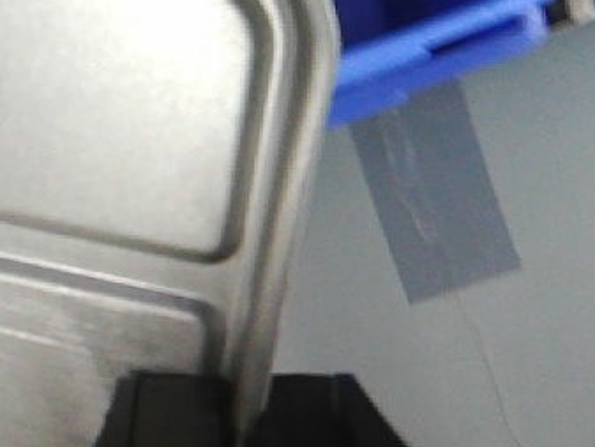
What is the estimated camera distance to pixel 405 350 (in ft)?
3.165

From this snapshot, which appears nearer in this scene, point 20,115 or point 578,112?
point 20,115

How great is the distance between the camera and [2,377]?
0.134 m

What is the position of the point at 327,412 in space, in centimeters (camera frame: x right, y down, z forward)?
(0.3, 2.2, 10.5)

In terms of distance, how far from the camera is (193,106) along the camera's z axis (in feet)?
0.397

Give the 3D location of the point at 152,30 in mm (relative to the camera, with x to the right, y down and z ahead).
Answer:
(-20, -27, 119)

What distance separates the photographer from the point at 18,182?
0.413 feet

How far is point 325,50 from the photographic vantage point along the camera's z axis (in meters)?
0.117

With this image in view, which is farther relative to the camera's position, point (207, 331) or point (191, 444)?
point (207, 331)

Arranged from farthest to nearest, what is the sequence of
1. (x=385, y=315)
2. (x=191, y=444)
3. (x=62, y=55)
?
(x=385, y=315) > (x=62, y=55) > (x=191, y=444)

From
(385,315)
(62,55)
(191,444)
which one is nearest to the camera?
(191,444)

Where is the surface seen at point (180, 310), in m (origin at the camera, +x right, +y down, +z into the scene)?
(-0.017, 0.012, 0.125)

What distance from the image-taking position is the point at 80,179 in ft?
0.410

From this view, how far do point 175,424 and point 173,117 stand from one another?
44mm

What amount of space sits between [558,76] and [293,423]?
92.4 centimetres

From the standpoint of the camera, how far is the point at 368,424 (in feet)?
0.327

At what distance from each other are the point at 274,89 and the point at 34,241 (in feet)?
0.140

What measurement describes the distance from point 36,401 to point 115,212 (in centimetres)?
3.4

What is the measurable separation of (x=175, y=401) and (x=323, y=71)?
48mm

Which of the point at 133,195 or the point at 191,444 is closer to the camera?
the point at 191,444

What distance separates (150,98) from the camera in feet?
0.398

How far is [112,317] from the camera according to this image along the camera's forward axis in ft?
0.420

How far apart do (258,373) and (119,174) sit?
35 millimetres
